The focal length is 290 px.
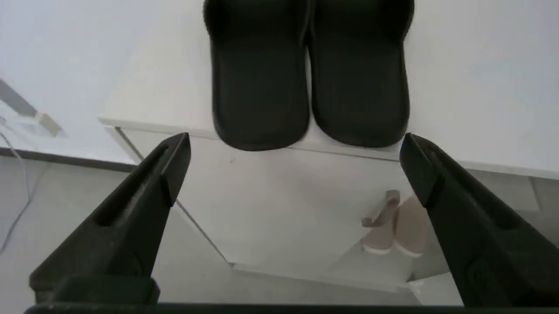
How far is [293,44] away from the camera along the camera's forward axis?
24.9cm

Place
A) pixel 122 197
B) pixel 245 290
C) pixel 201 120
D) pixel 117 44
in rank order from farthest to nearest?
1. pixel 245 290
2. pixel 117 44
3. pixel 201 120
4. pixel 122 197

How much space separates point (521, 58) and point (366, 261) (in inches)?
27.23

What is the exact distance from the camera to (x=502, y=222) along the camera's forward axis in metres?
0.081

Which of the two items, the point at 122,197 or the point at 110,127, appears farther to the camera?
the point at 110,127

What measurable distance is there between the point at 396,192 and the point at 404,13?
166 mm

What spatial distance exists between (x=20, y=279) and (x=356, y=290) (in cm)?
110.9

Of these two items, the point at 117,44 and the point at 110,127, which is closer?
the point at 110,127

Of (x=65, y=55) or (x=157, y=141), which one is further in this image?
(x=65, y=55)

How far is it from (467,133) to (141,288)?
0.268 metres

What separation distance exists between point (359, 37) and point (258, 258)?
580mm

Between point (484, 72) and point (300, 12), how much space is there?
196 millimetres

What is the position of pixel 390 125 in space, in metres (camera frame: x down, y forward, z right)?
(-0.024, 0.222, 0.089)

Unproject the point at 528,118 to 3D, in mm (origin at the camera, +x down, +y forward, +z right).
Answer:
(-35, 254, 230)

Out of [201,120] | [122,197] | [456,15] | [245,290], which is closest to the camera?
[122,197]

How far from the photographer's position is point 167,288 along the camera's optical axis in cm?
92.9

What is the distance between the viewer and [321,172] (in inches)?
10.23

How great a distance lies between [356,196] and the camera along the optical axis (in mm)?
298

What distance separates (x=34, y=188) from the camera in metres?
1.038

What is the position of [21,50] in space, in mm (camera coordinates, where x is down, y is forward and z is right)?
(-229, 605, -551)

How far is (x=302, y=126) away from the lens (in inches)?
8.63

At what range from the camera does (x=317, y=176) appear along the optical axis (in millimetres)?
267

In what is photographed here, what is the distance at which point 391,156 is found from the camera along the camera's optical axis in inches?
9.01
